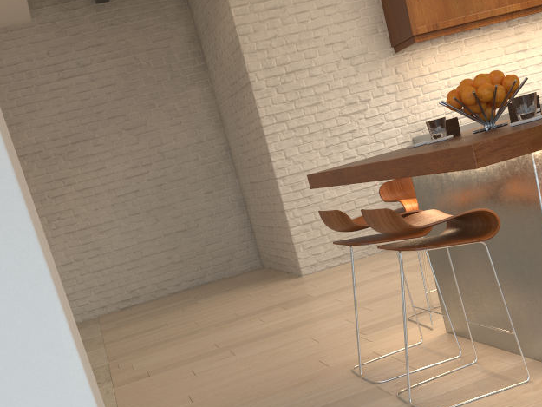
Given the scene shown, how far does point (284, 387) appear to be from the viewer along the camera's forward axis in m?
3.52

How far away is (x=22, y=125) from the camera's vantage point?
25.4 ft

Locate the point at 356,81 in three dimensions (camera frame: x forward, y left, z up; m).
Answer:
(6.92, -0.76, 1.05)

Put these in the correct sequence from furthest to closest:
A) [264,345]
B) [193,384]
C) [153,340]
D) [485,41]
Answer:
[485,41] → [153,340] → [264,345] → [193,384]

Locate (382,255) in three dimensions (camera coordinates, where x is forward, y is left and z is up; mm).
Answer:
(6747, -998, -458)

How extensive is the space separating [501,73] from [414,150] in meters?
0.47

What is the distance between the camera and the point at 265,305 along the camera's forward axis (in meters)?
5.86

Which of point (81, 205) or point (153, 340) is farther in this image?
point (81, 205)

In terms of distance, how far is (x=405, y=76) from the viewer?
703 centimetres

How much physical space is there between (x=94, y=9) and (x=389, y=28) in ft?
9.59

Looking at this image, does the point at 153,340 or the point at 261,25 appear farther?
the point at 261,25

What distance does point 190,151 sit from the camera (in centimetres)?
811

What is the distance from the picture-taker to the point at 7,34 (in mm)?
7725

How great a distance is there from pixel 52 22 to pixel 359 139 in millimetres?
3214

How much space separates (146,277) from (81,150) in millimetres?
1399

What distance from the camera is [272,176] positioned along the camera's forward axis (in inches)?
268

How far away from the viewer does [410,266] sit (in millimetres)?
5808

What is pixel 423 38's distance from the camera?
6600 mm

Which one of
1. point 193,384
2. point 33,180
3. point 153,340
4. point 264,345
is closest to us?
point 193,384

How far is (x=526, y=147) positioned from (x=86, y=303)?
6.24 m

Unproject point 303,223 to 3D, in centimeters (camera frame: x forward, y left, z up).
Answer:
(678, -29, -18)

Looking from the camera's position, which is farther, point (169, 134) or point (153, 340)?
point (169, 134)

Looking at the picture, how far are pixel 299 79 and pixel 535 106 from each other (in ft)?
13.6
